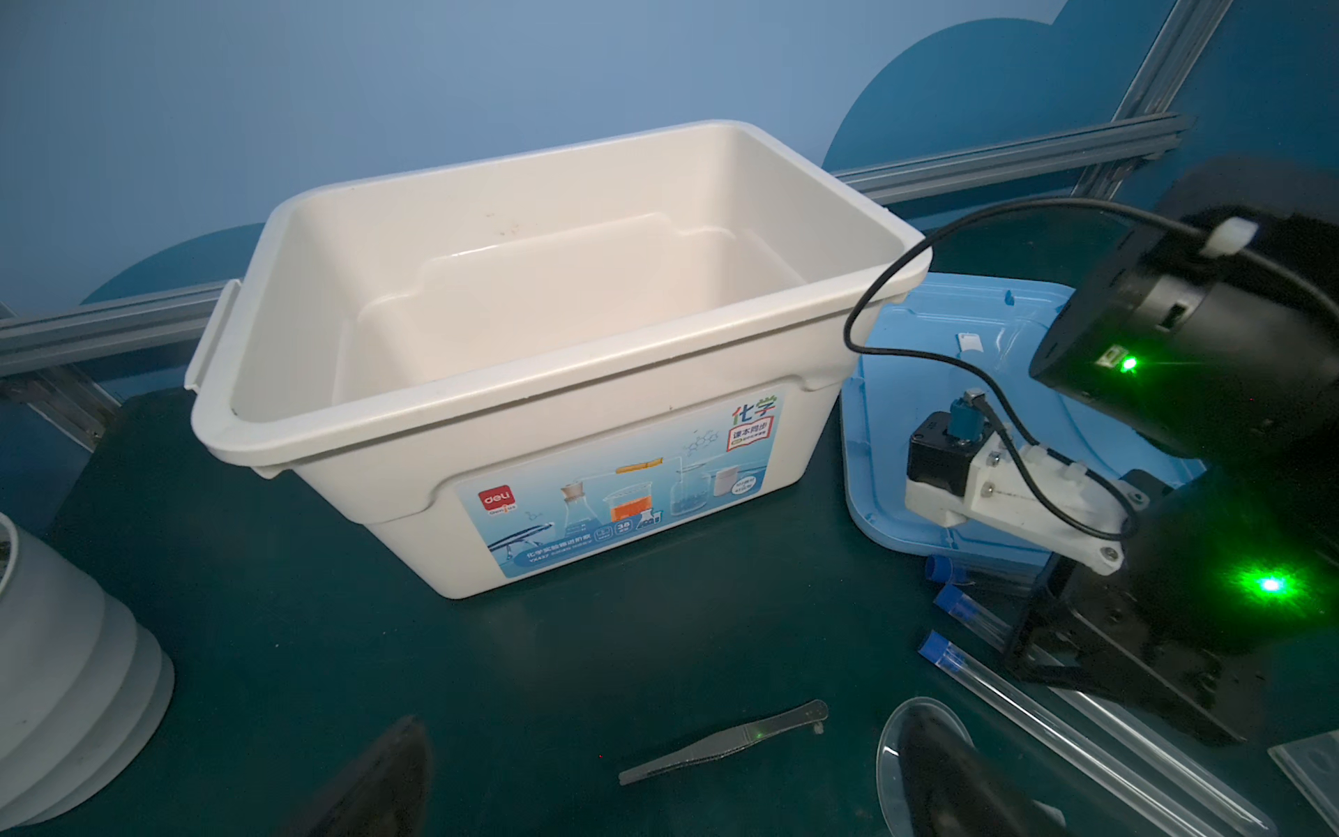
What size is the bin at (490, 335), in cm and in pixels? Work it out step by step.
Physical size ≈ 27.2 cm
Opposite edges: (192, 426), (846, 315)
Size in the image = √((846 − 192)² + (426 − 315)²) = 663 px
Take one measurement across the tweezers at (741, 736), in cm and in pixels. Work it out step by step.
Physical size ≈ 11.9 cm
Opposite edges: (618, 778), (828, 708)
Size in the image = √((828 − 618)² + (778 − 708)²) = 221 px
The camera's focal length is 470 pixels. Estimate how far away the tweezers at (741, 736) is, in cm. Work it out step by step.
Distance = focal length × physical size / size in the image = 470 × 11.9 / 221 = 25.3 cm
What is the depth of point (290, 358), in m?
0.23
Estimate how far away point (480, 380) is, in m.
0.18
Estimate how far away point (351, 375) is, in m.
0.29
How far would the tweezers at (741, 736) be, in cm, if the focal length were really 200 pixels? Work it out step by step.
Distance = focal length × physical size / size in the image = 200 × 11.9 / 221 = 10.8 cm
